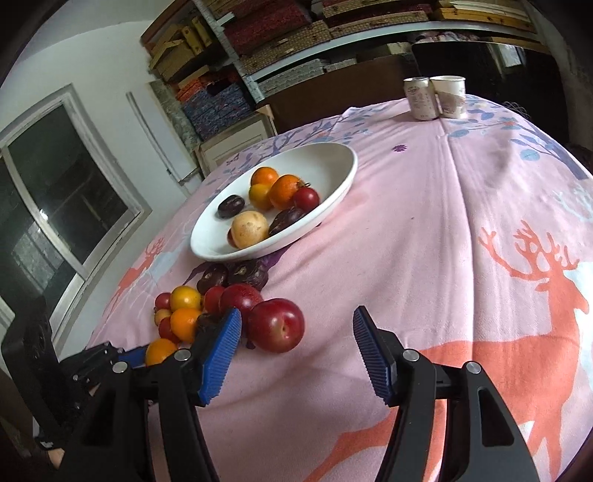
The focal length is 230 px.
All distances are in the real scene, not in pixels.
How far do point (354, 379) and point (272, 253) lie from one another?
0.528 ft

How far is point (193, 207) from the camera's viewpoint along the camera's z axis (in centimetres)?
51.0

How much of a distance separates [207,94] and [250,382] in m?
1.727

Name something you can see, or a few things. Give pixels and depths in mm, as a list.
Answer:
- plate (334, 178): 292 mm
- red plum (276, 326): 141 mm

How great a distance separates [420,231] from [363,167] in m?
0.160

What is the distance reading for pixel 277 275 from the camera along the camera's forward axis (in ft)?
0.729

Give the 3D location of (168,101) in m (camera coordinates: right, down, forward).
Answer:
(-0.962, -1.121, 1.216)

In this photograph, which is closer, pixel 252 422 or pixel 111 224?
pixel 252 422

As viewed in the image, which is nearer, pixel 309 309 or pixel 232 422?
pixel 232 422

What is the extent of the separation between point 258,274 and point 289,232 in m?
0.049

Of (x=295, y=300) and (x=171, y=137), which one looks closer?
(x=295, y=300)

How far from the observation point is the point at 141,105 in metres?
1.019

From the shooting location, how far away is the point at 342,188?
0.214m

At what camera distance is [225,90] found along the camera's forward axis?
1.185 meters

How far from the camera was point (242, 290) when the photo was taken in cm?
18.0

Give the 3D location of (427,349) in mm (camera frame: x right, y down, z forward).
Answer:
(77, 58, 112)

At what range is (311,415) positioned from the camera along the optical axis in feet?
0.368

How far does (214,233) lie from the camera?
1.086ft
